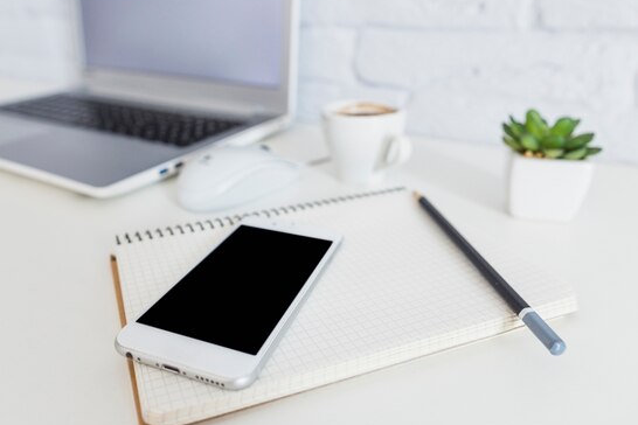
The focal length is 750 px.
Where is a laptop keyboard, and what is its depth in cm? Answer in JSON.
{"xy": [124, 118], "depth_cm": 78.0}
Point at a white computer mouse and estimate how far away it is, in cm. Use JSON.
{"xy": [233, 178], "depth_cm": 57.7}
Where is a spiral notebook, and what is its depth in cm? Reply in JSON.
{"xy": [344, 307], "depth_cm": 43.1}
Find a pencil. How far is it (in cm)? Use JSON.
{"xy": [497, 281], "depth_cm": 44.2}
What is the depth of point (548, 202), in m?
0.55
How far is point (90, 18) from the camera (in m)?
0.92
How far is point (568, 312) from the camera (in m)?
0.44
